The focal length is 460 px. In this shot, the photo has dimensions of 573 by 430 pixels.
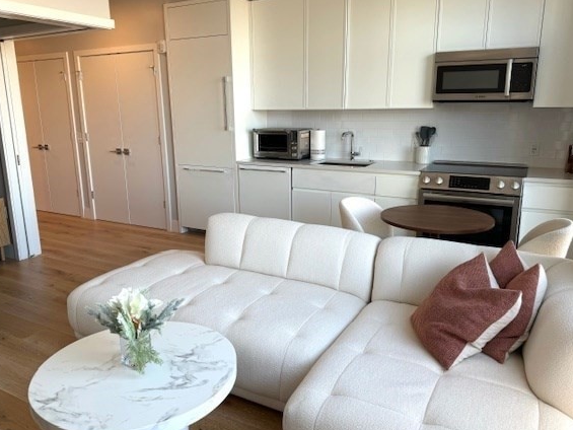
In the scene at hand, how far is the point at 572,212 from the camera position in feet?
11.5

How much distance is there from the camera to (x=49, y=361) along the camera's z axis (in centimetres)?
173

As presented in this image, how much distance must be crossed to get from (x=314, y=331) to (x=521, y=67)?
286 centimetres

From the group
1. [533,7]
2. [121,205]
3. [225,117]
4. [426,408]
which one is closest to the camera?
[426,408]

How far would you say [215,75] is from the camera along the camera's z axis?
4.62 m

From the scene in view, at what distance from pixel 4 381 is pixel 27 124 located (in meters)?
4.72

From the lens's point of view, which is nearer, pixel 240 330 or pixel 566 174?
pixel 240 330

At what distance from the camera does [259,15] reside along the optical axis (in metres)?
4.57

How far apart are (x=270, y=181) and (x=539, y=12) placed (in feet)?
8.74

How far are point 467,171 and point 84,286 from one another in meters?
3.02

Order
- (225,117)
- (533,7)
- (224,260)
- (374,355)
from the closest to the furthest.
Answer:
(374,355) → (224,260) → (533,7) → (225,117)

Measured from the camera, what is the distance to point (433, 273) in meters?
2.28

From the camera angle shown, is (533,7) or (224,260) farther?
(533,7)

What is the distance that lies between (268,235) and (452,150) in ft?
7.96

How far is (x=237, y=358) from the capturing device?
2065mm

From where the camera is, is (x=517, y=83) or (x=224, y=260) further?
(x=517, y=83)

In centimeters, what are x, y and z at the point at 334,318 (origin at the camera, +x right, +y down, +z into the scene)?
(23, 50, 220)

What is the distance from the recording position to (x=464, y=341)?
1.80m

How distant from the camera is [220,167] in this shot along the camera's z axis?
15.9ft

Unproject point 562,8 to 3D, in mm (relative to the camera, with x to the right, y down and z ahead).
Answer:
(2085, -1561, 3470)

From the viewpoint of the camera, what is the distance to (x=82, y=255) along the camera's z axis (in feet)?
15.0

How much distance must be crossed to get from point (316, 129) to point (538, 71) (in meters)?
2.10

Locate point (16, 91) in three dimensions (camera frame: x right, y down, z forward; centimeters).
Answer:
(-253, -115, 420)
